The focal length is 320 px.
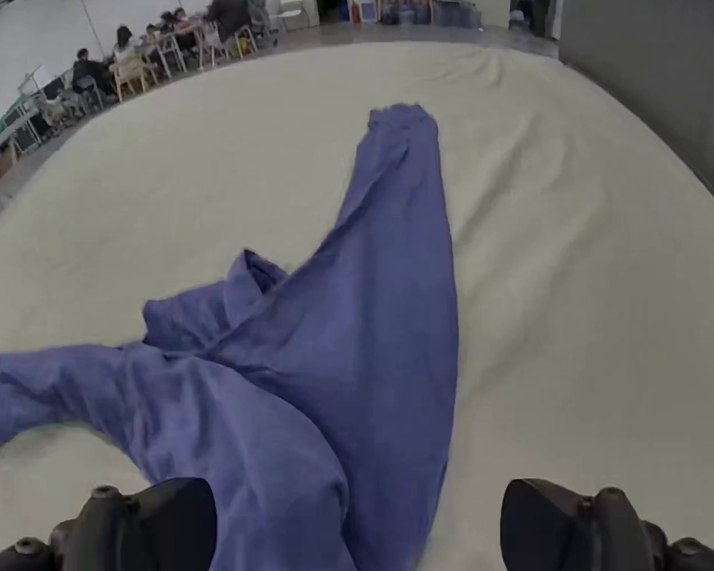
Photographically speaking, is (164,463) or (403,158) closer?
(164,463)

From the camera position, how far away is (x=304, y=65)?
0.767 metres

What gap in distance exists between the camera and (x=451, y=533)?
13.8cm

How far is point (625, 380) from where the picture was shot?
0.581 ft

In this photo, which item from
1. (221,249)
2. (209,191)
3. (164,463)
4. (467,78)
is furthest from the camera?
(467,78)

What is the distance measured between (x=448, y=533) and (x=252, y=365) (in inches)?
6.50

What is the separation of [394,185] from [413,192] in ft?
0.068

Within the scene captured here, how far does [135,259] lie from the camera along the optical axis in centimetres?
31.4

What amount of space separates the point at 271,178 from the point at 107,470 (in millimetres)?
344

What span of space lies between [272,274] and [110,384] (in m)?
0.163

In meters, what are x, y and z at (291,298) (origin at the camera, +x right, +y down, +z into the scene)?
(-0.049, 0.009, 0.238)

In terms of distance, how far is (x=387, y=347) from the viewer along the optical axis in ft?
0.697

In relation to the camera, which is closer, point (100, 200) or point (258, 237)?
point (258, 237)

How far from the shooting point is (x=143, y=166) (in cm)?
48.7

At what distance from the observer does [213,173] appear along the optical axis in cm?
40.5

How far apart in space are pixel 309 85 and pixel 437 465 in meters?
0.717

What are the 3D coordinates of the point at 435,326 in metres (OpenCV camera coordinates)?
(0.055, 0.027, 0.219)

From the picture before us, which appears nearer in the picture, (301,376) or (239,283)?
(301,376)

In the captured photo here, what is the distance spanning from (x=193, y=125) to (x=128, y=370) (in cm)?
56.5

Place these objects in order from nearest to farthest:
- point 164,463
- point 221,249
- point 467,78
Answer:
point 164,463, point 221,249, point 467,78

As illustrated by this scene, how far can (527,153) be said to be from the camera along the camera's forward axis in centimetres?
36.8

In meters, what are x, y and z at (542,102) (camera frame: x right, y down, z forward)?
(0.350, -0.366, 0.502)

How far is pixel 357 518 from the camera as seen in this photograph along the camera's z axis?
0.510 ft
